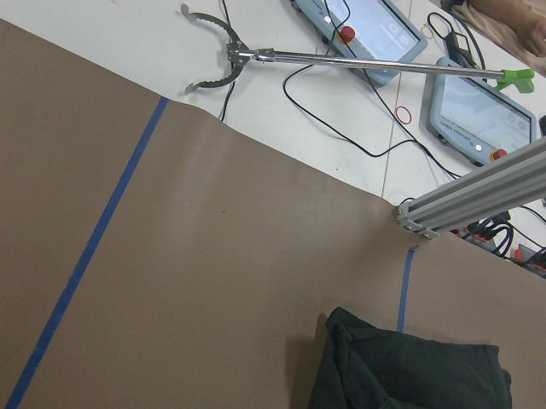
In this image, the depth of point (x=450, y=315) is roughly 0.573m.
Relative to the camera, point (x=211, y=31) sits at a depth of 0.706m.
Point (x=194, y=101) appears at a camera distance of 0.644m.
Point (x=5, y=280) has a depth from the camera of 0.377m.
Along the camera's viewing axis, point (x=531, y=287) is 0.659m out.
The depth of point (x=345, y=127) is 0.759m.
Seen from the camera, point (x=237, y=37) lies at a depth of 0.695m.
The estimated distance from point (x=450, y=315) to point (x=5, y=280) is 0.553m.
